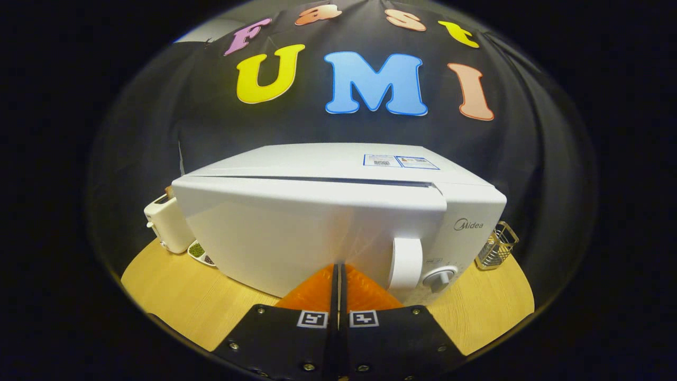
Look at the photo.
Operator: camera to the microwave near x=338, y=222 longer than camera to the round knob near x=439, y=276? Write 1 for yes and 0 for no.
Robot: 0
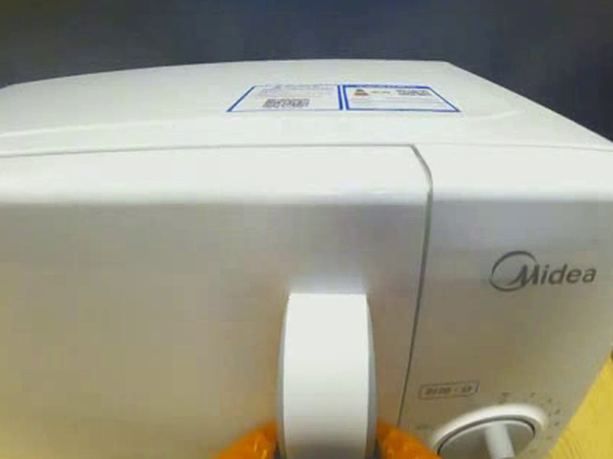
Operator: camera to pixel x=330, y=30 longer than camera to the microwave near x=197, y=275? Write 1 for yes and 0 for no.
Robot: 1
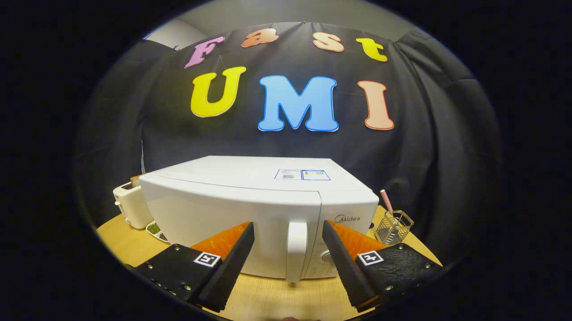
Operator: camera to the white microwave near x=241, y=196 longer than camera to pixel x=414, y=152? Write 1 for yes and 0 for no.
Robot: 0
